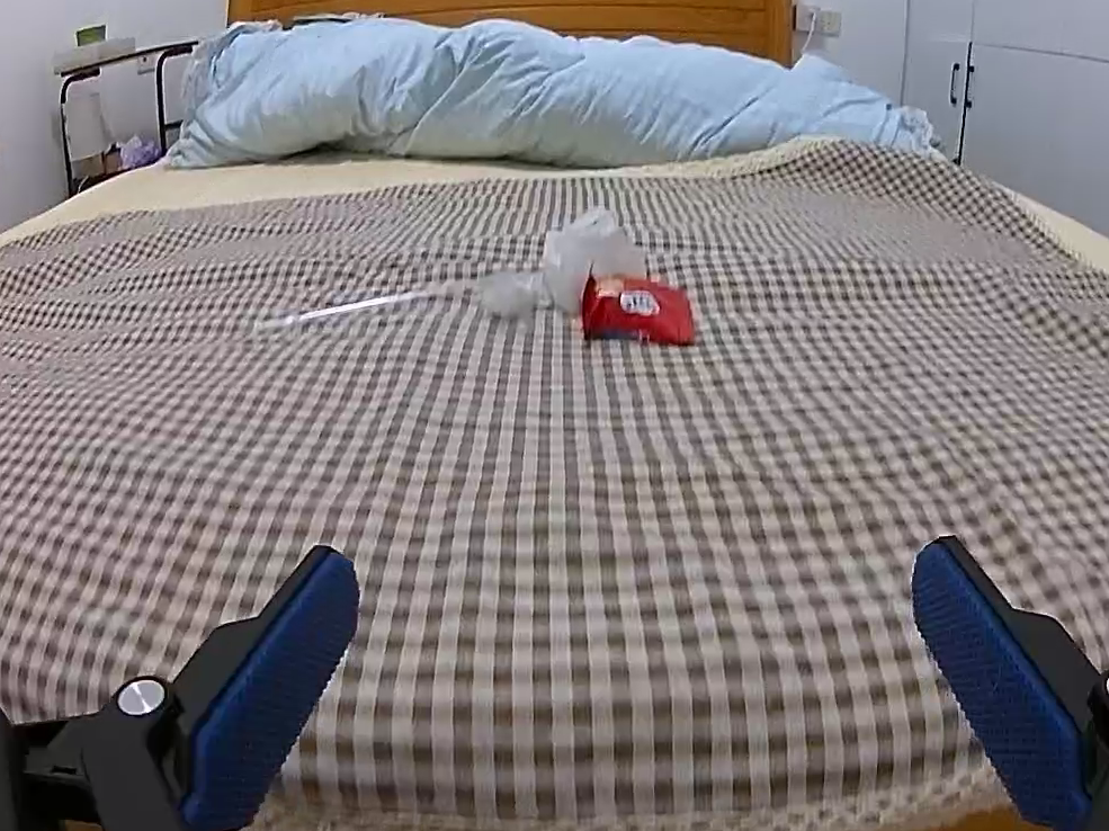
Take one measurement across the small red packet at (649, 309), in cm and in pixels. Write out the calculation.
Real size ≈ 7.6 cm
Edges: (582, 306), (691, 312)
Size in the image = √((691 − 582)² + (312 − 306)²) = 109 px
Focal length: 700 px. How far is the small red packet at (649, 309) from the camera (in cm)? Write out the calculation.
Distance = focal length × real size ÷ size in the image = 700 × 7.6 ÷ 109 = 48.8 cm
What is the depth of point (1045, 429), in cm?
34.9
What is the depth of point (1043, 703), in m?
0.07
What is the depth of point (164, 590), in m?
0.22
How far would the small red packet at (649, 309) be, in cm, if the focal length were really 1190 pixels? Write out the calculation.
Distance = focal length × real size ÷ size in the image = 1190 × 7.6 ÷ 109 = 83.0 cm
